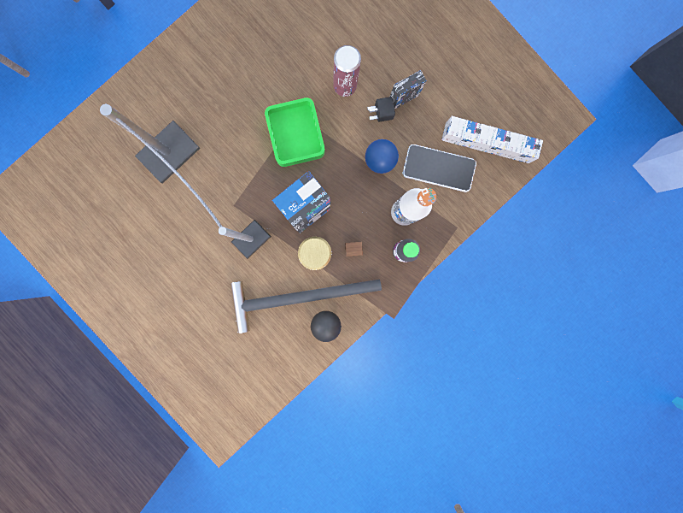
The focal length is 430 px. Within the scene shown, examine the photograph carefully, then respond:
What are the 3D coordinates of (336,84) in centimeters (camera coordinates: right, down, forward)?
(-1.0, -36.7, 92.1)

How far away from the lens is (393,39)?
0.978 metres

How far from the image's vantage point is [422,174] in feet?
3.173

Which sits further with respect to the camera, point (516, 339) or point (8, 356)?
point (516, 339)

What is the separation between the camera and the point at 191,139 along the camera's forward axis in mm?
948

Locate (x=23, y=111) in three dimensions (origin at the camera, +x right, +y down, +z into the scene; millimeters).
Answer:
(-1333, -607, 1808)

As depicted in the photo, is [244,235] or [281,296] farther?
[281,296]

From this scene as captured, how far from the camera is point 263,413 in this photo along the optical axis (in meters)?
0.958

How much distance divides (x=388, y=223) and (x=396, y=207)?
83 millimetres

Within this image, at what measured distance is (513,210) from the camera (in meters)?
1.864

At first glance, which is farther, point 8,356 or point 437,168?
point 8,356

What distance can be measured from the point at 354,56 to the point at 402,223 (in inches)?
13.75

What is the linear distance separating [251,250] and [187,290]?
0.169 meters

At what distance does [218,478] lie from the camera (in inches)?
71.37

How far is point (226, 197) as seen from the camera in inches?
37.88

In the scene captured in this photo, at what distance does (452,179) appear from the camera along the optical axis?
0.969 meters

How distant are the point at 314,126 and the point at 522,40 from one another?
516mm
